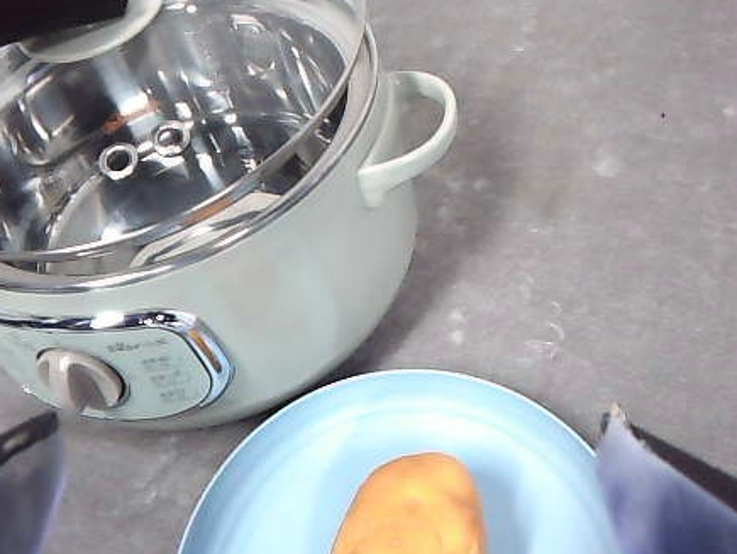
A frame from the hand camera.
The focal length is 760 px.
**how far away is the sage-green steamer near (288, 263) from the camera in this shot
In m, please. Reply in plain English.**
Estimated at 0.327m.

**how far away is the spot at (187, 526) from the camera in this shot
In m, please. Reply in plain English.**
Estimated at 0.346m.

**how far away is the spot at (443, 427) from the camera in this shot
In m, please. Reply in plain English.**
Estimated at 0.377m.

